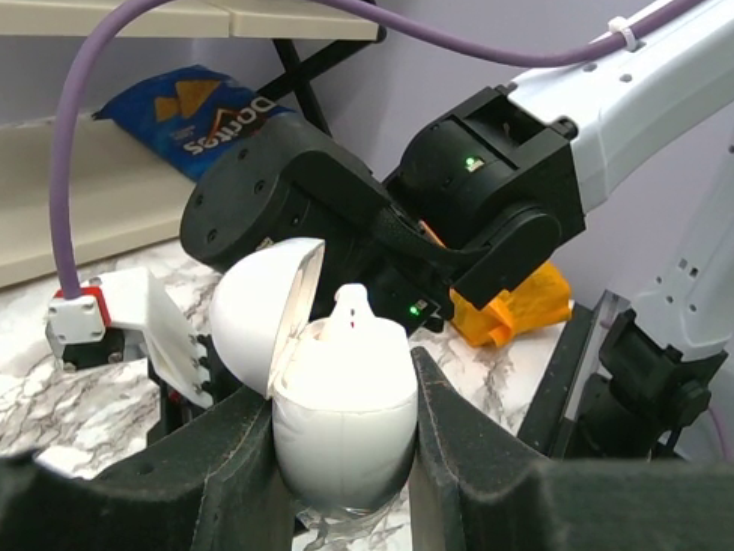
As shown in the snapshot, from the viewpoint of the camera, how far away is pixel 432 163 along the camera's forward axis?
27.6cm

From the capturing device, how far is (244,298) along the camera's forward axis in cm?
10.9

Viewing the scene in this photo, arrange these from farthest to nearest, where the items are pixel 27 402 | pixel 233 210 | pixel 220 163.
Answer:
pixel 27 402, pixel 220 163, pixel 233 210

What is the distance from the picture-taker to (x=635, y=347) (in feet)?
1.550

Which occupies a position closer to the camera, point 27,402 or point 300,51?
point 27,402

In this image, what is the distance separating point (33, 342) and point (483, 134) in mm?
393

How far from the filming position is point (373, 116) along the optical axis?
2.805ft

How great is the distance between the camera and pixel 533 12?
2.316 ft

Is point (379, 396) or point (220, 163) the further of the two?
point (220, 163)

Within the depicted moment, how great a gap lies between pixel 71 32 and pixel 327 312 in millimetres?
327

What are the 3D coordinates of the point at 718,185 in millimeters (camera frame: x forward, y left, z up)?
(394, -239, 61)

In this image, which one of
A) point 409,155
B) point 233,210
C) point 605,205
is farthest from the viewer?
point 605,205

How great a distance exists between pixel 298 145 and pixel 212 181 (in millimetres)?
48

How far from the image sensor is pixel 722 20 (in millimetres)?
260

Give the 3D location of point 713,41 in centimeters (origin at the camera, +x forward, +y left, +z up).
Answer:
(26.0, -15.5, 10.5)

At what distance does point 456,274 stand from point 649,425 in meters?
0.337

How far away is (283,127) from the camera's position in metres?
0.232

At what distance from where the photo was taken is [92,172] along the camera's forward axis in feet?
2.150

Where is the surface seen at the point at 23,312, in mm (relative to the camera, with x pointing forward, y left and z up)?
(491, 285, -31)

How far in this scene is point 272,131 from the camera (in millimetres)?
234

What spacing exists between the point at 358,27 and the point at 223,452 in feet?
2.258

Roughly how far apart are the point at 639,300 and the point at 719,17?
0.254 m

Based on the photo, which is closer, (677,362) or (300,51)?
(677,362)
